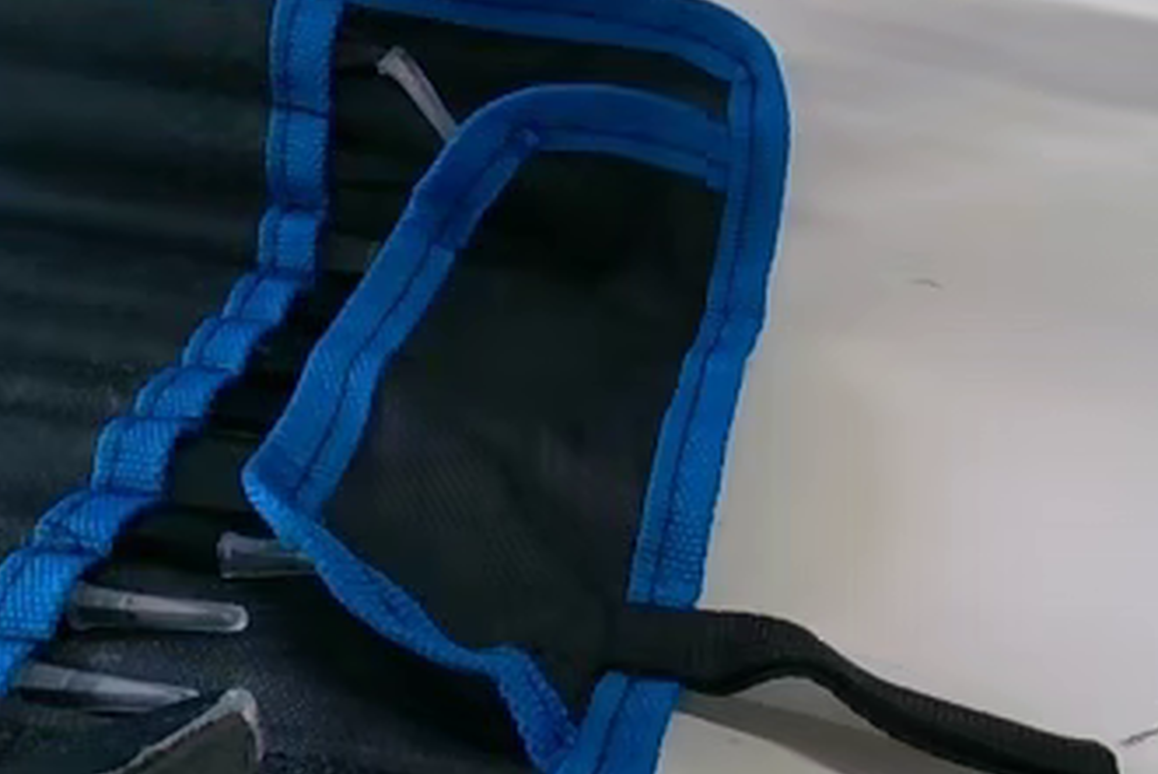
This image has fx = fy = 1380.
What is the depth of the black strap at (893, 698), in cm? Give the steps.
Actual span ≈ 6.8 cm
Endpoints: (616, 621), (1115, 760)
Span in the image = √((1115 − 616)² + (760 − 621)²) = 518 px
Depth = focal length × actual span ÷ span in the image = 1380 × 6.8 ÷ 518 = 18.1 cm
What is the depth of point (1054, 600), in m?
0.204
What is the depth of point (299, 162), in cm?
24.7
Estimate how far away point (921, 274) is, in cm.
26.6
